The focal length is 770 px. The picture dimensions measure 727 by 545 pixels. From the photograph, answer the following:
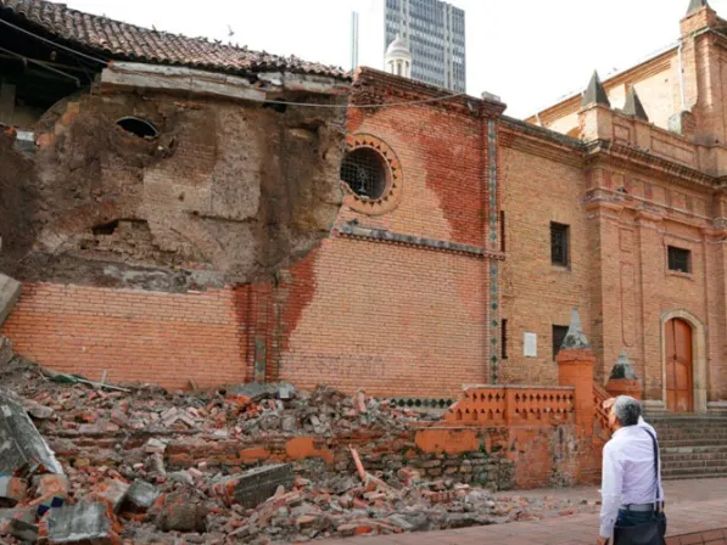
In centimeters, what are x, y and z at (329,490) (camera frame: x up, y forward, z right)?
(-276, 975, -43)

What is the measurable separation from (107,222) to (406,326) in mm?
6010

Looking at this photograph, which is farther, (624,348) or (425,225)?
(624,348)

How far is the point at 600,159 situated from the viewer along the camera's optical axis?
19123 mm

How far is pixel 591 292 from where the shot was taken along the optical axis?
19.0m

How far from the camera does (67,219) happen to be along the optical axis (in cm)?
1232

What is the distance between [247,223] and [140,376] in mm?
3259

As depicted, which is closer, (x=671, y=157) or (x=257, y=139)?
(x=257, y=139)

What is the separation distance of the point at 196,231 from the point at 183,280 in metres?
0.88

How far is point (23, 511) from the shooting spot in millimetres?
6938

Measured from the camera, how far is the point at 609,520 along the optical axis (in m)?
4.68

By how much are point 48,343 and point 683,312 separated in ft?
52.8

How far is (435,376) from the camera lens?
1557 centimetres

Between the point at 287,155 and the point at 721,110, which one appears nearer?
the point at 287,155

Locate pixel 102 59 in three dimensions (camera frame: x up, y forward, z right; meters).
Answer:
(3.50, 12.61, -4.27)

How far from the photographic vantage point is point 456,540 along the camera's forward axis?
6197mm

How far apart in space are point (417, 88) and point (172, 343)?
7.29 m

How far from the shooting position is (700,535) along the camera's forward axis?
651 centimetres

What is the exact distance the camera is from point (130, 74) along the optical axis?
41.7 feet

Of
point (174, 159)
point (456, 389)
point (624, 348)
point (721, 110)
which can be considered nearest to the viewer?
point (174, 159)

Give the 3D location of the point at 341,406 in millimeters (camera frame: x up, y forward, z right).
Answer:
(-2111, 12101, -344)

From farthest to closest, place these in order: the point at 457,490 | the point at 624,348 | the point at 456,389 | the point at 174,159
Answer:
the point at 624,348 > the point at 456,389 > the point at 174,159 > the point at 457,490

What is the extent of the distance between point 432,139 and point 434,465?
7319 mm
